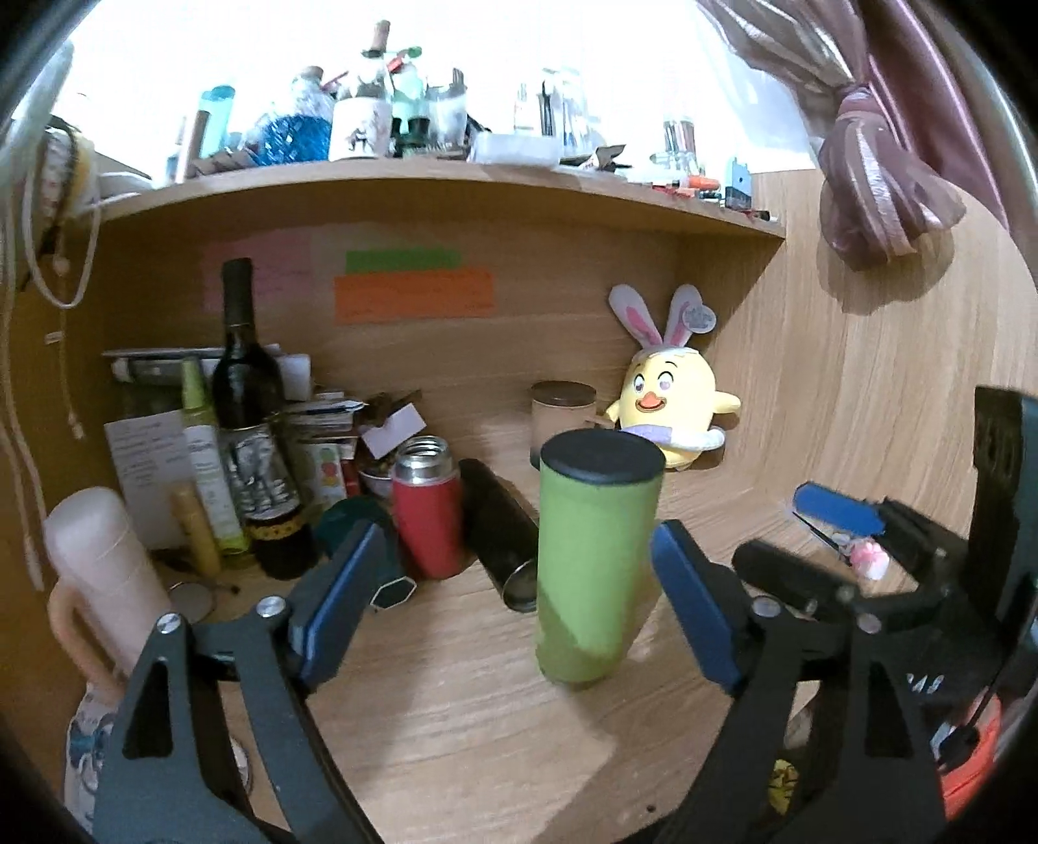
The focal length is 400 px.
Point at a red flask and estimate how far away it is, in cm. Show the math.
Pixel: (429, 513)
Edges: (392, 508), (461, 506)
Apparent span = √((461 - 392)² + (508 - 506)²) = 69 px
Actual span ≈ 6.0 cm
Distance = focal length × actual span / apparent span = 400 × 6.0 / 69 = 34.8 cm
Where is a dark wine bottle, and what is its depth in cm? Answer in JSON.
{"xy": [250, 416], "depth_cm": 27.4}
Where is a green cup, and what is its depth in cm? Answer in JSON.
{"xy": [594, 559], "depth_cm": 19.1}
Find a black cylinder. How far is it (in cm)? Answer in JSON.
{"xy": [503, 543], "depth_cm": 33.2}
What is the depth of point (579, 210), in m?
0.382
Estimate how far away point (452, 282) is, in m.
0.490
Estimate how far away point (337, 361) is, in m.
0.470
